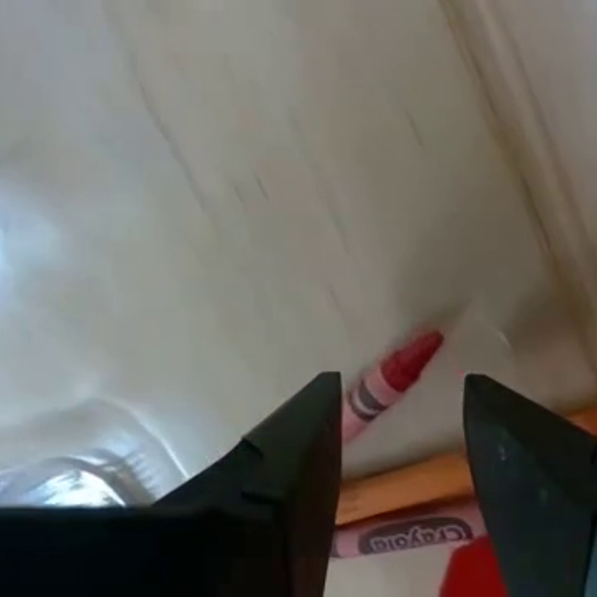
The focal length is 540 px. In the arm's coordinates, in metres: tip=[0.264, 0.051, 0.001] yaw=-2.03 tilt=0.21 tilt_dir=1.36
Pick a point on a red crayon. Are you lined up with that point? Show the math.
Red crayon: at (388, 377)
Where the gripper would land: (409, 383)
Gap right in the image ≈ -0.004 m
Gap up in the image ≈ 0.001 m
Image right, in the arm's axes = (cos(yaw), sin(yaw)) = (cos(-2.03), sin(-2.03)) = (-0.443, -0.896)
Image up, in the arm's axes = (-sin(yaw), cos(yaw)) = (0.896, -0.443)
Move = gap right * image right + gap up * image up = -0.004 * (-0.443, -0.896) + 0.001 * (0.896, -0.443) = (0.003, 0.003) m
Goal = tip + move = (0.264, 0.051) + (0.003, 0.003) = (0.267, 0.054) m
Distance to move = sqrt(0.003^2 + 0.003^2) = 0.004 m
Lined up (within 0.02 m)? 0.004 < 0.02, so yes
